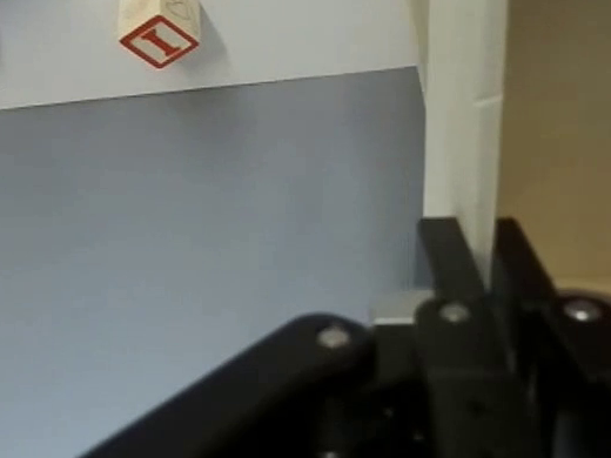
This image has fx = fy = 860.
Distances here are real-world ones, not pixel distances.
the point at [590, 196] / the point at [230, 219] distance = 22 cm
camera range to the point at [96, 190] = 48 cm
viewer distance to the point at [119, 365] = 43 cm
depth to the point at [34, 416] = 42 cm
